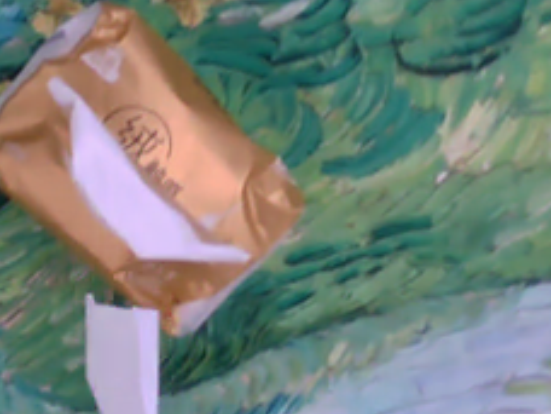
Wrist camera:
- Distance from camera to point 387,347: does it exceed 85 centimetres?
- nope
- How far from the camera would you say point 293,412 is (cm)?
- 54.6 centimetres
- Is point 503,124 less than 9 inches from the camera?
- nope
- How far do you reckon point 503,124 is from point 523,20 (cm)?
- 5.0 centimetres
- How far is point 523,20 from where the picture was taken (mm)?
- 541 millimetres
